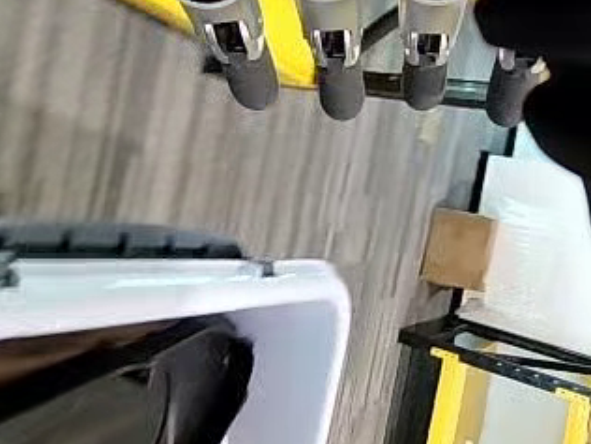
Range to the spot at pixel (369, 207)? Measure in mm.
1302 millimeters from the camera.
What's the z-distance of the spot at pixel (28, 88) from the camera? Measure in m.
Close to 0.630 meters.
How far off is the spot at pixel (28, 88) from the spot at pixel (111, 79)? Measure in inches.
My estimate is 3.9 inches.
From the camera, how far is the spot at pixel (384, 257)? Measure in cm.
Roughly 141.0 centimeters.
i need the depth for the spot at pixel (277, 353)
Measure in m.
About 0.409 meters from the camera.
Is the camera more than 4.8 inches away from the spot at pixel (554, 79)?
no
